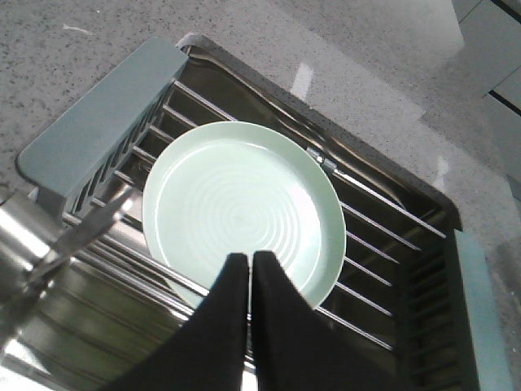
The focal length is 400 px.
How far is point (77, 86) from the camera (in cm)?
30.4
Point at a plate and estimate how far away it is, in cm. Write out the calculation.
Position in the image: (232, 187)
Endpoints: (144, 190), (344, 226)
Apparent span = sqrt((344 - 144)^2 + (226 - 190)^2) = 203 px
Real span ≈ 18.6 cm
Depth = focal length * real span / apparent span = 400 * 18.6 / 203 = 36.7 cm
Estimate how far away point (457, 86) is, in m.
0.694
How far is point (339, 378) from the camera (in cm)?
6.0
